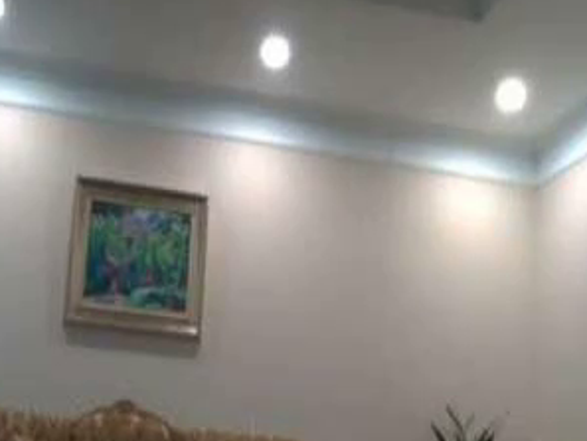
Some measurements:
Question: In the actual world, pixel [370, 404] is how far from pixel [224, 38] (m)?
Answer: 1.807 meters

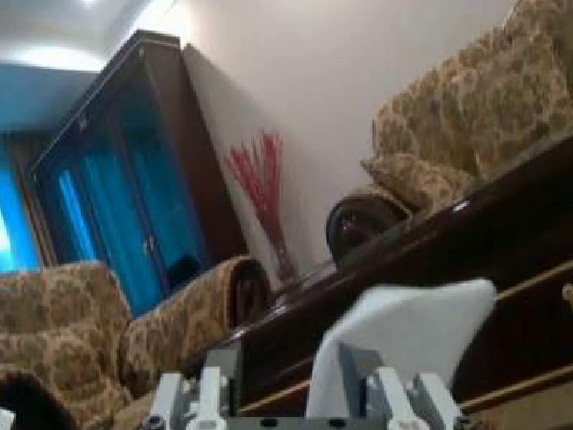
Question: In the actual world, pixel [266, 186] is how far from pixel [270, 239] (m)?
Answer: 0.261 meters

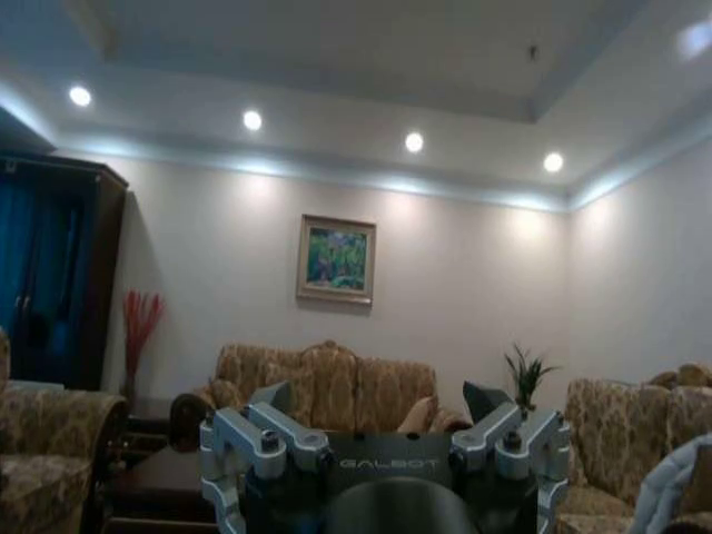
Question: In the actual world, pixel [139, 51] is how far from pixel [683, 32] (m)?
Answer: 3.748 meters

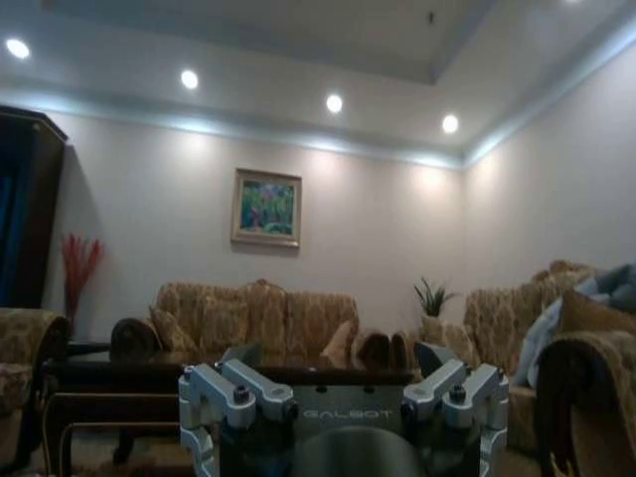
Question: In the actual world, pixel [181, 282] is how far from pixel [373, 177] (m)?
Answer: 2.419 meters

